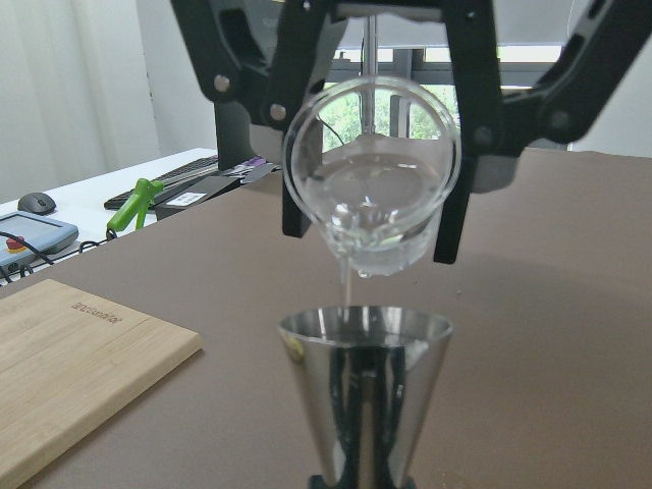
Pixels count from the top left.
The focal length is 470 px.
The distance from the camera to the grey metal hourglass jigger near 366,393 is 10.9 cm.
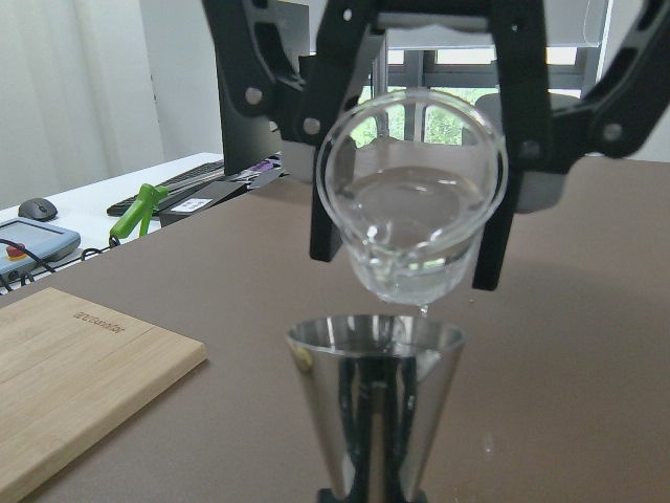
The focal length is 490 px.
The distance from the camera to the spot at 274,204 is 86.5 cm.
